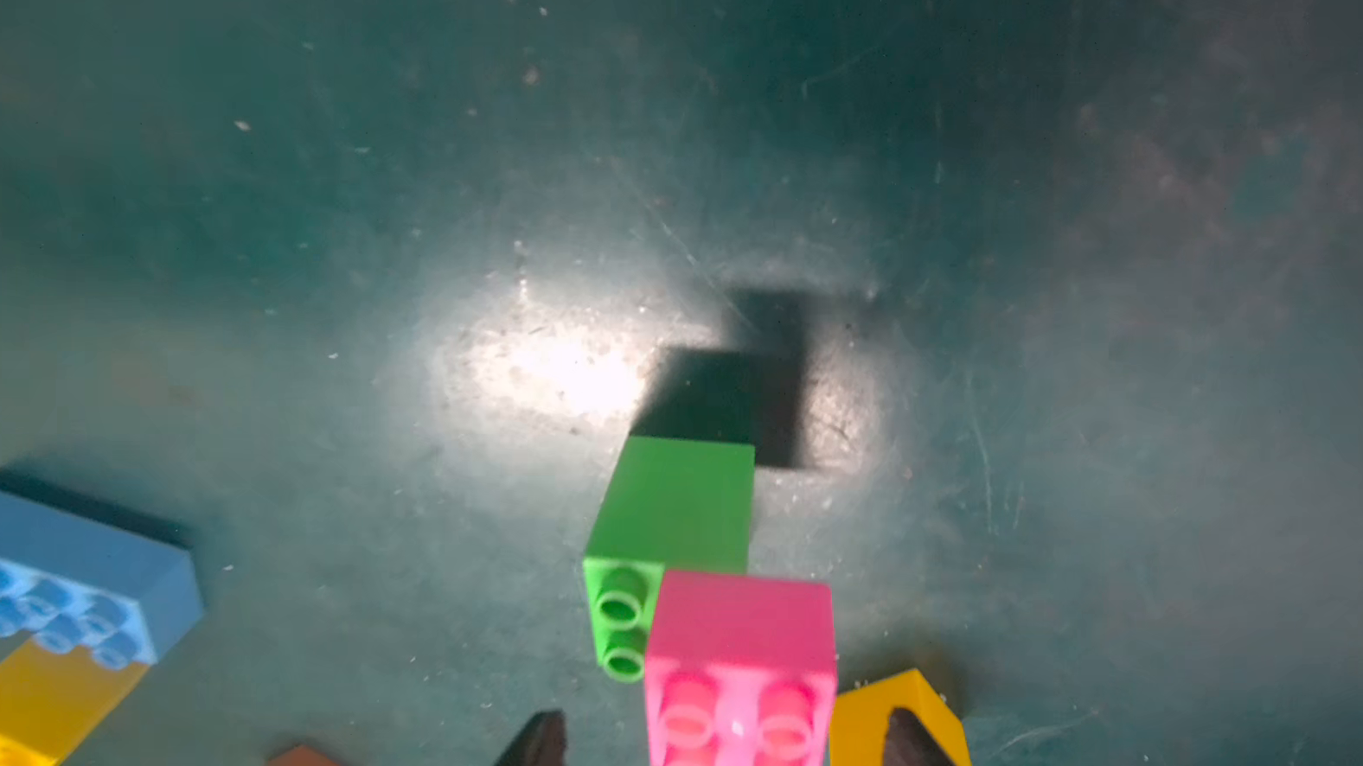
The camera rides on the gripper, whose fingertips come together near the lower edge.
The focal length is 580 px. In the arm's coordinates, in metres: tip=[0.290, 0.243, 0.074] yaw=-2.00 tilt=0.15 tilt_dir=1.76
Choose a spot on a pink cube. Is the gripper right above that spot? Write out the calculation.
Pink cube: at (739, 680)
Where the gripper would land: (713, 731)
Offset right in the image ≈ 0.004 m
Offset up in the image ≈ 0.008 m
Image right, in the arm's axes = (cos(yaw), sin(yaw)) = (cos(-2.00), sin(-2.00)) = (-0.416, -0.909)
Image up, in the arm's axes = (-sin(yaw), cos(yaw)) = (0.909, -0.416)
Move = offset right × image right + offset up × image up = 0.004 × (-0.416, -0.909) + 0.008 × (0.909, -0.416) = (0.006, -0.007) m
Target = tip + move = (0.290, 0.243) + (0.006, -0.007) = (0.296, 0.236) m
Distance to move = √(0.006² + (-0.007)²) = 0.009 m
Lined up (within 0.02 m)? 0.009 < 0.02, so yes
